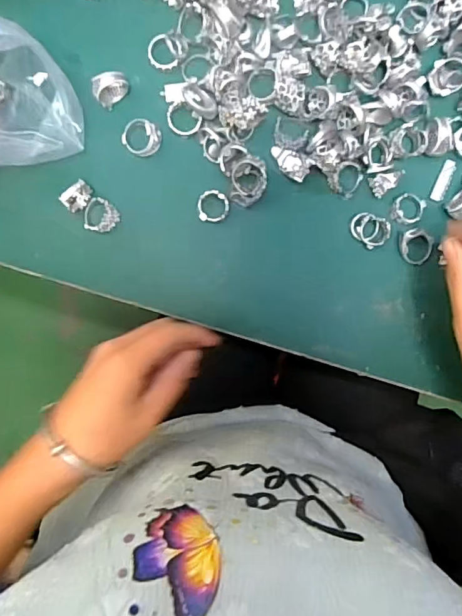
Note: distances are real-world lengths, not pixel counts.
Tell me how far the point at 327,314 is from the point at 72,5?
0.288 metres

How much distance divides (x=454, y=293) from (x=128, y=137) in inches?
9.43

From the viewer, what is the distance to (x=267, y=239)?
0.356 meters

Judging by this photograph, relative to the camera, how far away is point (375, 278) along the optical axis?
353mm

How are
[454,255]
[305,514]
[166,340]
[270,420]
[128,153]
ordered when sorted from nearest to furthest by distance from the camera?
1. [305,514]
2. [454,255]
3. [166,340]
4. [128,153]
5. [270,420]

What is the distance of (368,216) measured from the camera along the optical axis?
1.125 ft

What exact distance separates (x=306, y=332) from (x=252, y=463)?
106mm

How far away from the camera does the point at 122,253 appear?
359 mm

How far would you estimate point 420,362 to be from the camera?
360mm

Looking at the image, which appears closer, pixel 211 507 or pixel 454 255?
pixel 211 507

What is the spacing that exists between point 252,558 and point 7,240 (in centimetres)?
27.7

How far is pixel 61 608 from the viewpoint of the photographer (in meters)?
0.188

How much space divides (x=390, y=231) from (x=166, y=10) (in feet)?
0.733

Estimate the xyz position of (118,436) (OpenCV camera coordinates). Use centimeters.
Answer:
(-6.9, 7.8, 29.8)

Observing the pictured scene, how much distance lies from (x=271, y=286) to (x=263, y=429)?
0.378 ft

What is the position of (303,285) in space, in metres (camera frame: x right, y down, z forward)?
(0.053, -0.017, 0.357)

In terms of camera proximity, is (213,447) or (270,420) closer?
(213,447)

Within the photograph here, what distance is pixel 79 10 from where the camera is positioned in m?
0.351

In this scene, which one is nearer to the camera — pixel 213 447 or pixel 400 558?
pixel 400 558

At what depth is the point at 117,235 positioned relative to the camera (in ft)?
1.171

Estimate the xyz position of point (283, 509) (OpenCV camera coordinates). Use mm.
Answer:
(26, 100, 243)

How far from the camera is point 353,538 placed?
0.743ft

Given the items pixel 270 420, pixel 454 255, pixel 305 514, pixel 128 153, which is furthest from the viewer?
pixel 270 420
